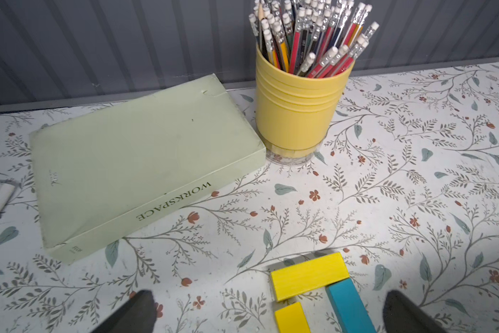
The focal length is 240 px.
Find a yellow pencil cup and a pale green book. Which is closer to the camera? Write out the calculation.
Yellow pencil cup: pixel (295, 100), depth ≈ 26.9 cm
Pale green book: pixel (123, 163), depth ≈ 31.1 cm
Comparison: 26.9 < 31.1
Answer: yellow pencil cup
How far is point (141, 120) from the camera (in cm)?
35.0
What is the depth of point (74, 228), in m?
0.26
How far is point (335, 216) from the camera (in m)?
0.34
